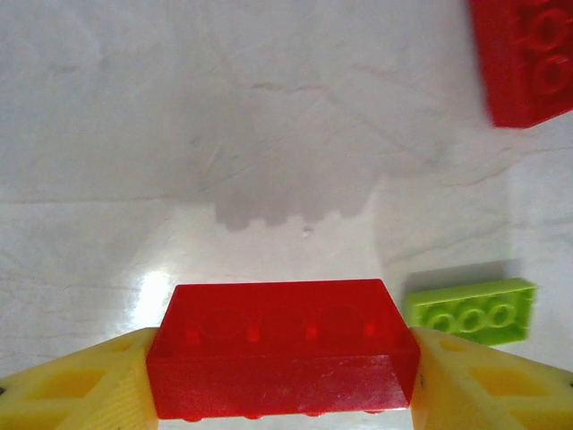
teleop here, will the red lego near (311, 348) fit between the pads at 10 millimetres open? no
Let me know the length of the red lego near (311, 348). It comes to about 61 millimetres.
